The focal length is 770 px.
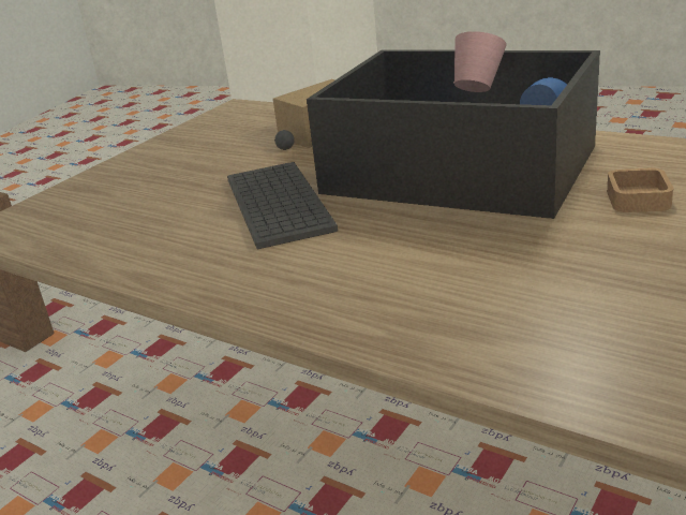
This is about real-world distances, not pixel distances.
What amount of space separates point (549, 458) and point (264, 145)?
89.2 cm

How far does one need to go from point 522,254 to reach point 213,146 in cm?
78.5

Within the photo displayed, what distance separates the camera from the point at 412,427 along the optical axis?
1.784 m

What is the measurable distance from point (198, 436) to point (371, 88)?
0.922 m

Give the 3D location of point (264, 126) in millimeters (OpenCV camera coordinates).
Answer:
(-175, -291, 1704)

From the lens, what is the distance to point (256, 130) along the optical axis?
1.683 meters

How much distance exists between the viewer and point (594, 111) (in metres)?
1.342

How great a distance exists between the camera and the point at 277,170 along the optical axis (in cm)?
141.5

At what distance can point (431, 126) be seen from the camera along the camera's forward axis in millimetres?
1183

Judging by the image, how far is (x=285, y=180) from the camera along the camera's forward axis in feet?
4.479

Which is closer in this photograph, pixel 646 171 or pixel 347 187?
pixel 646 171

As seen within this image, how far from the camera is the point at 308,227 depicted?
1194 mm

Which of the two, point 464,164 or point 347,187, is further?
point 347,187

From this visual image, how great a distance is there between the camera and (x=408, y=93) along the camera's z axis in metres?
1.495

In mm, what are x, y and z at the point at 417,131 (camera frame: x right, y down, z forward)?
(114, -194, 1198)

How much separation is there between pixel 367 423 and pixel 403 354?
37.35 inches

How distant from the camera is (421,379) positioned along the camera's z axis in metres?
0.860

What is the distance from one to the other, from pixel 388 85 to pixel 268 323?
68.8 centimetres

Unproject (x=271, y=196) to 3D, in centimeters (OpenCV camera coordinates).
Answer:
(-12.1, -10.3, 130.9)

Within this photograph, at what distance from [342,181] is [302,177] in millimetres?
103
